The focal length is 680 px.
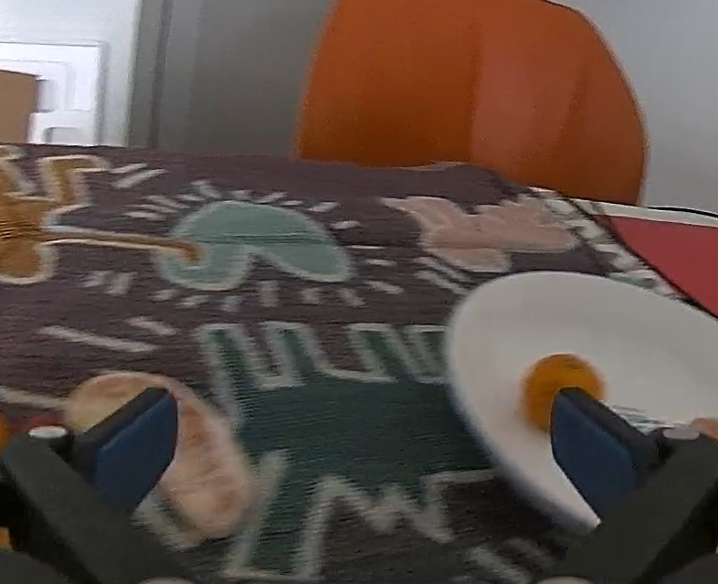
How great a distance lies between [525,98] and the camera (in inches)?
33.03

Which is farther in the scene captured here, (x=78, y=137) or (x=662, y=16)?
(x=78, y=137)

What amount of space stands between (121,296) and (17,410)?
0.322 ft

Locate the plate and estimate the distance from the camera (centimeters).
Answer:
(650, 348), 36.0 centimeters

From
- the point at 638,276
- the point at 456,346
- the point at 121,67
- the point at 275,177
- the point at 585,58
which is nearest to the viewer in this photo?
the point at 456,346

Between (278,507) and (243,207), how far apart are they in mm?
241

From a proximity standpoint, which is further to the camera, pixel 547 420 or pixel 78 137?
pixel 78 137

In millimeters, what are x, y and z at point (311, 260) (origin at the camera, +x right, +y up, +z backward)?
(-29, 18, -406)

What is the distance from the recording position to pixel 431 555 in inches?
9.40

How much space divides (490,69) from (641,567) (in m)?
0.838

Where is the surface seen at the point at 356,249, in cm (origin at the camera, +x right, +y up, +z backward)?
(-0.1, 2.6, -42.7)

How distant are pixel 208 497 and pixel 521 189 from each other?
0.427m

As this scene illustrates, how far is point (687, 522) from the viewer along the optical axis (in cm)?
7.5

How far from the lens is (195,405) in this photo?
263 millimetres

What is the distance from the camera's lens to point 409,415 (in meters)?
0.304

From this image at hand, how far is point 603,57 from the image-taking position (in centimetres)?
83.9

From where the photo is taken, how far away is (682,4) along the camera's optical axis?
1.040 m

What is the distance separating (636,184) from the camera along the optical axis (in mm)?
838
